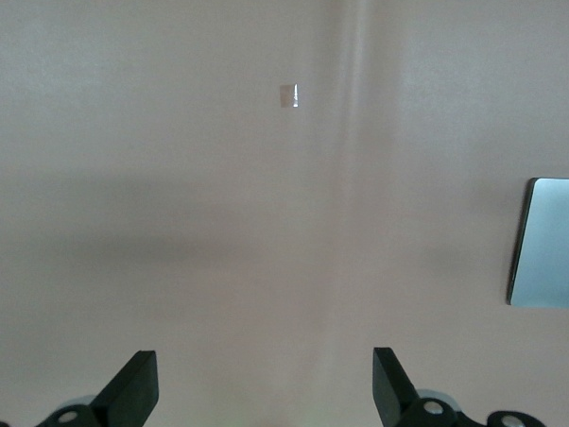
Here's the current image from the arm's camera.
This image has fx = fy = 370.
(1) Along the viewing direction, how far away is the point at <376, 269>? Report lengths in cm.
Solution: about 57.0 cm
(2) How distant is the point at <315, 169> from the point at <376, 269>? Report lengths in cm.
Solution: about 18.5 cm
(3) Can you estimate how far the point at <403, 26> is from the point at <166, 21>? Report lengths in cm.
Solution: about 31.4 cm
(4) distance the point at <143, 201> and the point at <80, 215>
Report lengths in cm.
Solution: about 9.7 cm
